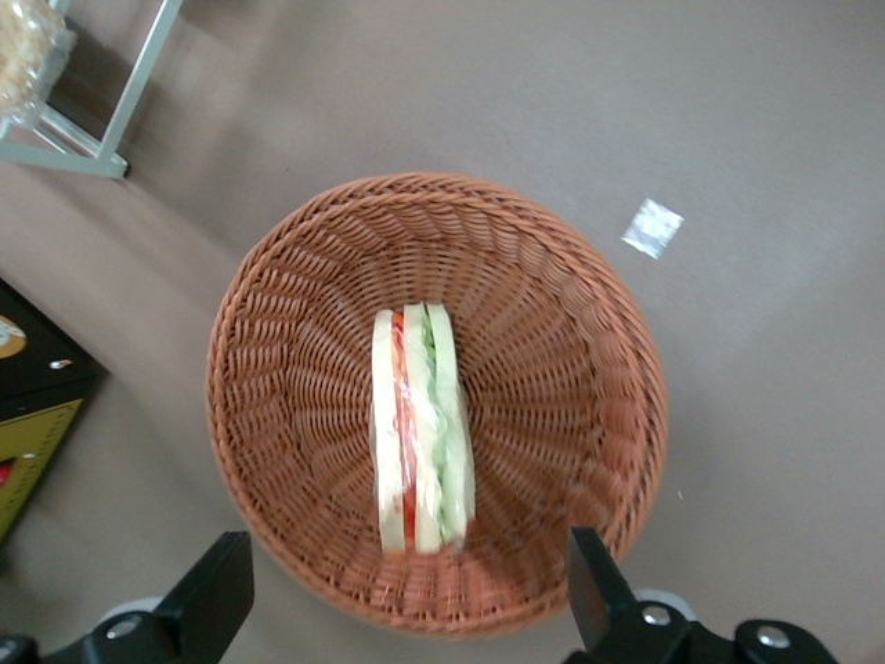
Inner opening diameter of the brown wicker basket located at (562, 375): 27 cm
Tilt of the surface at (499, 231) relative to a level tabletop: 64°
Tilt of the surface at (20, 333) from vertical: 2°
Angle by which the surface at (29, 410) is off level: 88°
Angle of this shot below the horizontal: 75°
